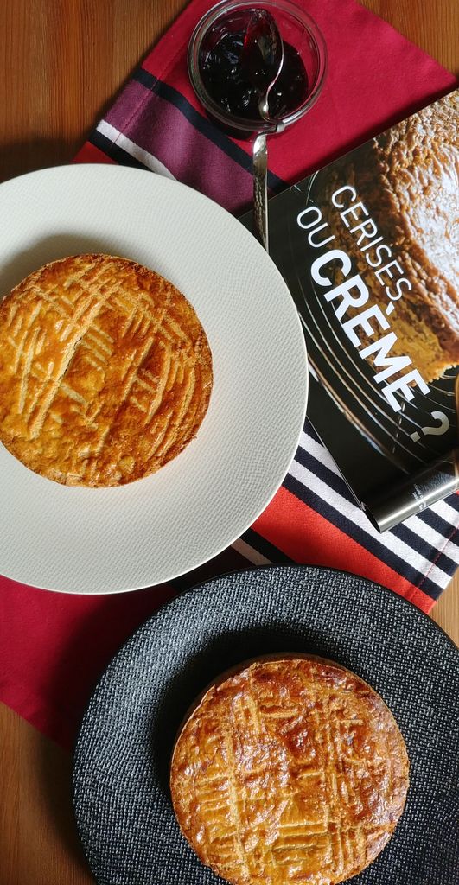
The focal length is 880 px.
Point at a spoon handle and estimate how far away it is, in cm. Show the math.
Position in the image: (261, 189)
Endpoints: (260, 134), (267, 251)
Size in pixels = √((267 − 260)² + (251 − 134)²) = 117 px
Real size ≈ 7.3 cm
Distance = focal length × real size / size in pixels = 880 × 7.3 / 117 = 54.9 cm
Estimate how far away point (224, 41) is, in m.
0.54
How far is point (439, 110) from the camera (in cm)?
56.4
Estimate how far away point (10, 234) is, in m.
0.52
